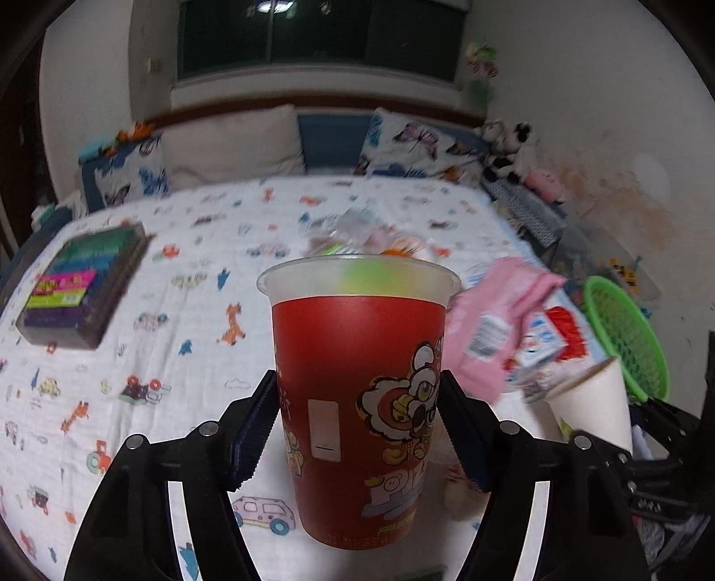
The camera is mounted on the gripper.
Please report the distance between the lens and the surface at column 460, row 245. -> Roughly 38.1 cm
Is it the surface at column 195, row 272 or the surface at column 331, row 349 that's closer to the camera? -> The surface at column 331, row 349
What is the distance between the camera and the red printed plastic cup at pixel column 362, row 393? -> Roughly 8.1 cm
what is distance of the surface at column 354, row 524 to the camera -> Roughly 7.7 cm
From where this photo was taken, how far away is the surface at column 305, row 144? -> Roughly 104.5 cm
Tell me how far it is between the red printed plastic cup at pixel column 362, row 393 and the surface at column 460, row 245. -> Roughly 35.5 cm
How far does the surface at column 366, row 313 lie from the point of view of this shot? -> Roughly 8.2 cm
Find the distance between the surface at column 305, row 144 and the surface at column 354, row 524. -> Roughly 126.2 cm
